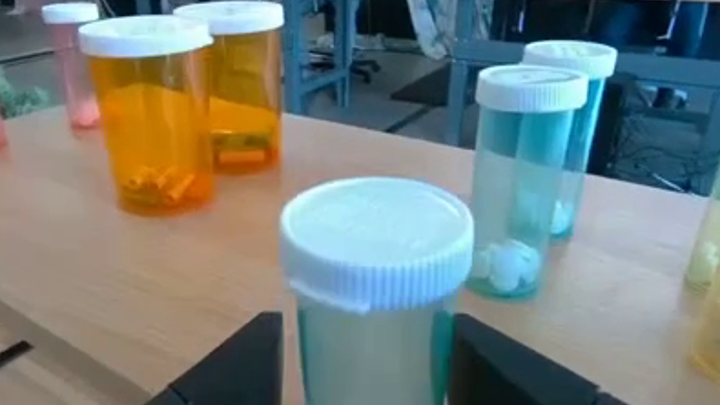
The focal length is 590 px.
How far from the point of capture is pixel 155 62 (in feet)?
0.66

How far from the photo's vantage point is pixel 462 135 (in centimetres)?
348.4

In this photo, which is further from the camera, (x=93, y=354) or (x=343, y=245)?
(x=93, y=354)

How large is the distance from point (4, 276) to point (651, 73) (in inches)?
124.59

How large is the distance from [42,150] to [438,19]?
461.8 cm

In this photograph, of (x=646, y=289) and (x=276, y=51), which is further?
(x=276, y=51)

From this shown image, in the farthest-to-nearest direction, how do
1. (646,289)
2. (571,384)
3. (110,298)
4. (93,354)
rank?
(646,289)
(110,298)
(93,354)
(571,384)

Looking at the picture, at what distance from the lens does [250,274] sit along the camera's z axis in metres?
0.17

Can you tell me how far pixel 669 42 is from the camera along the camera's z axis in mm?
2953

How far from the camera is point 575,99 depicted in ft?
0.51

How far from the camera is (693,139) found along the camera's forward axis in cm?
309.6

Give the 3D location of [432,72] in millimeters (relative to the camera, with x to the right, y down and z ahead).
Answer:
(544, -993, 4655)

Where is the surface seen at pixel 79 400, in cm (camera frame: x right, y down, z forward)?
(-16.3, 11.4, 32.0)

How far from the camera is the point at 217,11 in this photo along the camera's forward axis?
24.3cm

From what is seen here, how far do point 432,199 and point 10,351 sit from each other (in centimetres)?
37.0

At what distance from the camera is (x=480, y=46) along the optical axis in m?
3.23

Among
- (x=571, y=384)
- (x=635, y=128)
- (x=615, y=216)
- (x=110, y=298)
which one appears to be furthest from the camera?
(x=635, y=128)

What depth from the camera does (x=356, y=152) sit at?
283 millimetres

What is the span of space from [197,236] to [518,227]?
10.4 cm

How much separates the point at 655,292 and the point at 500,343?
0.11 m

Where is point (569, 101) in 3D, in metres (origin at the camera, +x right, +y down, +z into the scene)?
(0.052, -0.025, 0.155)

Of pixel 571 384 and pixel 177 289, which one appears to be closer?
pixel 571 384

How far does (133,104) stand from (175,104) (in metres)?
0.01
